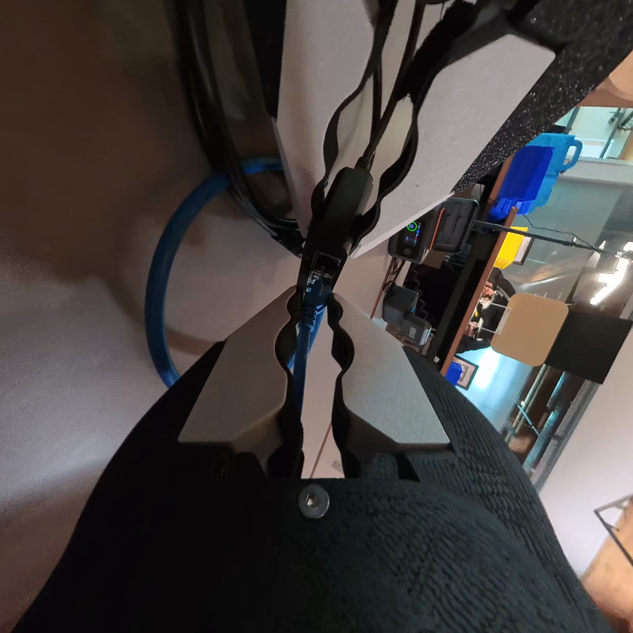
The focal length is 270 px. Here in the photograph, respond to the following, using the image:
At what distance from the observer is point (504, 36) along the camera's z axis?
6.5 centimetres

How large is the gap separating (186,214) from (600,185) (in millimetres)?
4368

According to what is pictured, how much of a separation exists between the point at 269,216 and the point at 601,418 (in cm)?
428.2

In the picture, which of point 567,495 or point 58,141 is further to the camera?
point 567,495

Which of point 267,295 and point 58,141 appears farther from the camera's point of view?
point 267,295

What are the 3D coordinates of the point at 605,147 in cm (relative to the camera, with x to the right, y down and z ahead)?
(324.4, -189.5, 301.1)

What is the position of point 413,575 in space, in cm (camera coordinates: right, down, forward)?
(1.5, 4.0, 4.2)

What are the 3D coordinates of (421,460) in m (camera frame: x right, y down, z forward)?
(0.024, 0.033, 0.060)

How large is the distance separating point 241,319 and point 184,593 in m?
0.131

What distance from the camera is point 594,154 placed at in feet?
9.922

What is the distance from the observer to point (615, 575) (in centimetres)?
278.4

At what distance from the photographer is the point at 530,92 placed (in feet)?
0.235

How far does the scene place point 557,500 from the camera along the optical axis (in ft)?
10.076

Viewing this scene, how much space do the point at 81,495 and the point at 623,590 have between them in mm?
5020

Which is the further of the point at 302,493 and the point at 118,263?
the point at 118,263

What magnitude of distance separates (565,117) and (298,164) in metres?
4.702

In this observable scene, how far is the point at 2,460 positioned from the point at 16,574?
0.057 m

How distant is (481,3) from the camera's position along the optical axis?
0.229 ft

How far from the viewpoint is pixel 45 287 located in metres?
0.079

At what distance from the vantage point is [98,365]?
0.329 ft

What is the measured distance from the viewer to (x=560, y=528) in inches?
120.66

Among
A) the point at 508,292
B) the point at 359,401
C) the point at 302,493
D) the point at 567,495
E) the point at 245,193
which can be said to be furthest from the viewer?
the point at 567,495

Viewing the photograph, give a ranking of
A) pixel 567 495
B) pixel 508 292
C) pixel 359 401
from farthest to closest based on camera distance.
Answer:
pixel 567 495
pixel 508 292
pixel 359 401
